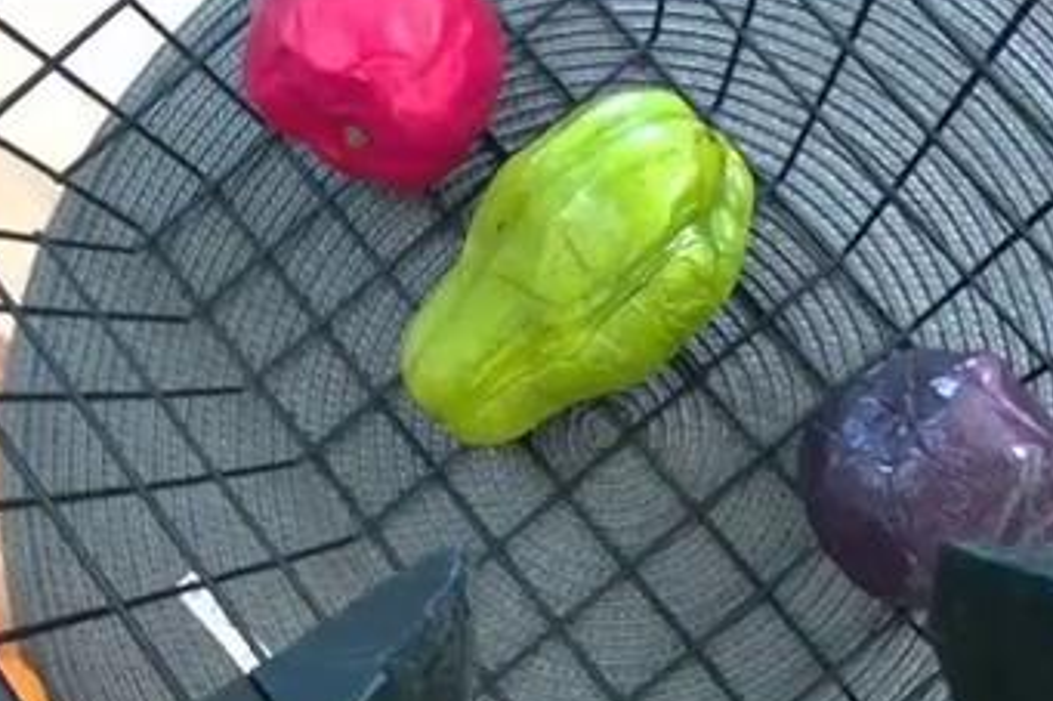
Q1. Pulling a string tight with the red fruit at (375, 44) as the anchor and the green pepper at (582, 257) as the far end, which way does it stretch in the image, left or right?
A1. right

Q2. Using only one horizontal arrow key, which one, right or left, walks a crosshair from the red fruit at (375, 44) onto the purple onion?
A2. right

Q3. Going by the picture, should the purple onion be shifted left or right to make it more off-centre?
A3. right

